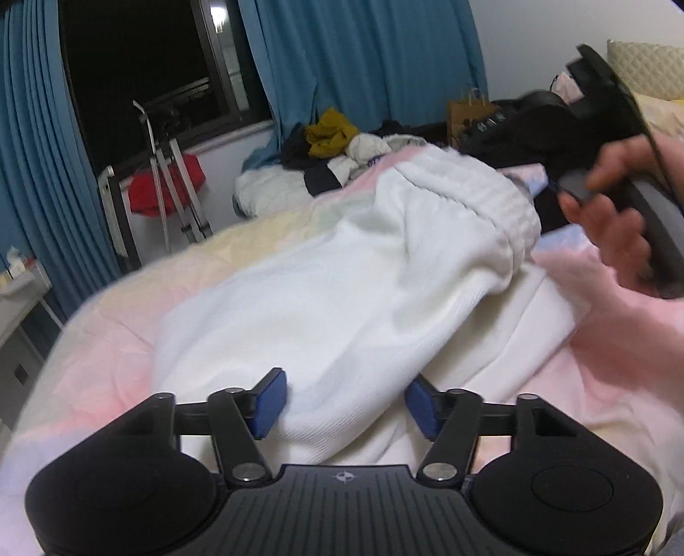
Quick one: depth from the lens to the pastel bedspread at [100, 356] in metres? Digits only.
0.37
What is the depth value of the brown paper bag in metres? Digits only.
1.57
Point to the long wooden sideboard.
long wooden sideboard not found
